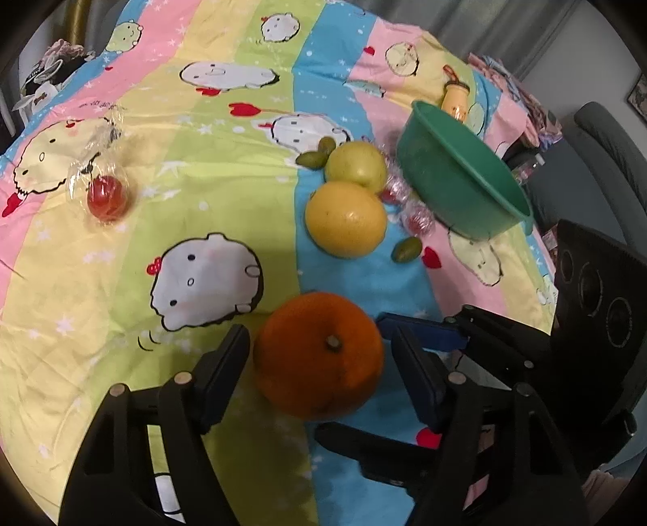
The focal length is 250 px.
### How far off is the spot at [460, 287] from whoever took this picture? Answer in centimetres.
It's 21.4 centimetres away.

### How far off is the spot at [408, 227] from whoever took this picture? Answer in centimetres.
It's 21.8 centimetres away.

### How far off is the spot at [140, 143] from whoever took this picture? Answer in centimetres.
It's 16.7 centimetres away.

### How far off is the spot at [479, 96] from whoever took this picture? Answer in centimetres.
It's 48.4 centimetres away.

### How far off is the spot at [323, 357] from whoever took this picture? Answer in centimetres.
It's 9.5 centimetres away.

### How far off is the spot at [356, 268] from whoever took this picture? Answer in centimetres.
It's 18.2 centimetres away.

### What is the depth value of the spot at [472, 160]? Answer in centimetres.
It's about 32.0 centimetres away.

